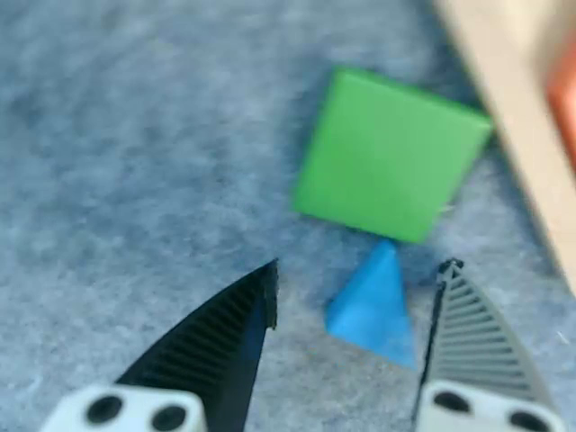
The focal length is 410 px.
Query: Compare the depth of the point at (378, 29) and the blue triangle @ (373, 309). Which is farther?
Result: blue triangle @ (373, 309)
